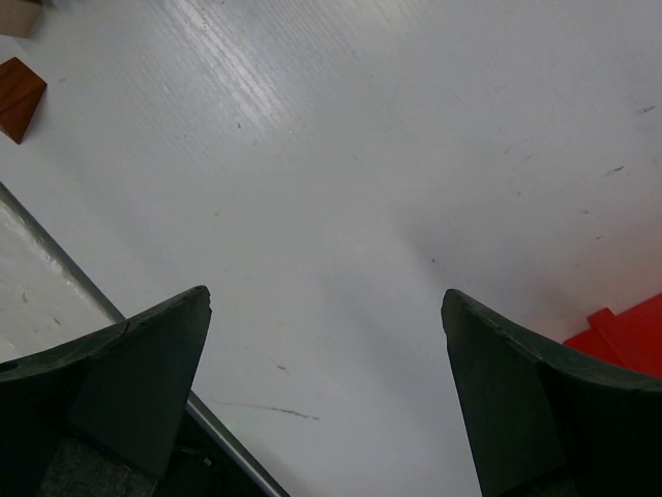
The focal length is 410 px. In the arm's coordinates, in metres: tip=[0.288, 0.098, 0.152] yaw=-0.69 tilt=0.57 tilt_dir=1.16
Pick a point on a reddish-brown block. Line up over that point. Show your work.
Reddish-brown block: pixel (22, 87)
Where the gripper would land: (370, 207)
Gap right in the image ≈ -0.251 m
Gap up in the image ≈ 0.082 m
Image right, in the arm's axes = (cos(yaw), sin(yaw)) = (cos(-0.69), sin(-0.69)) = (0.771, -0.637)
Image up, in the arm's axes = (-sin(yaw), cos(yaw)) = (0.637, 0.771)
Move = gap right * image right + gap up * image up = -0.251 * (0.771, -0.637) + 0.082 * (0.637, 0.771) = (-0.141, 0.223) m
Goal = tip + move = (0.288, 0.098) + (-0.141, 0.223) = (0.147, 0.321) m
Length of the move = sqrt((-0.141)^2 + 0.223^2) = 0.264 m
Lined up to begin with (within 0.02 m)? 0.264 >= 0.02, so no
